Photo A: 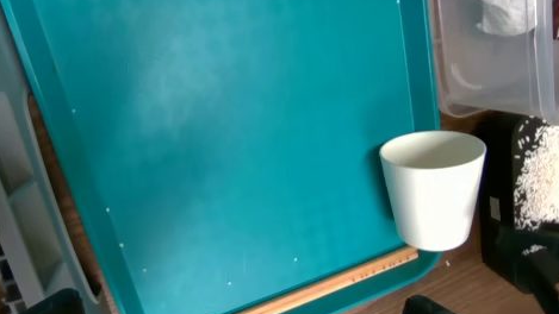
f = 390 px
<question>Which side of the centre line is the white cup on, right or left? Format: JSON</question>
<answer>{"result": "right"}</answer>
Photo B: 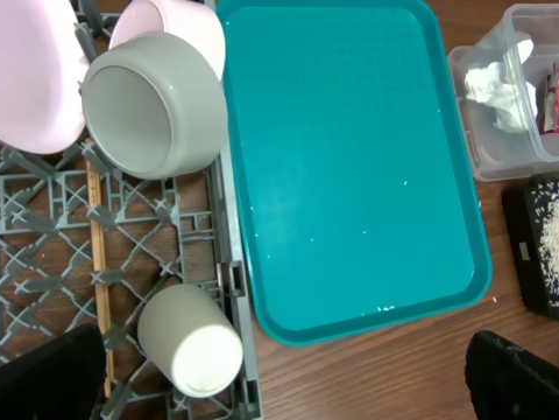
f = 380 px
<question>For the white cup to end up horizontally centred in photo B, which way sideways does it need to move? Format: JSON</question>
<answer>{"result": "right"}</answer>
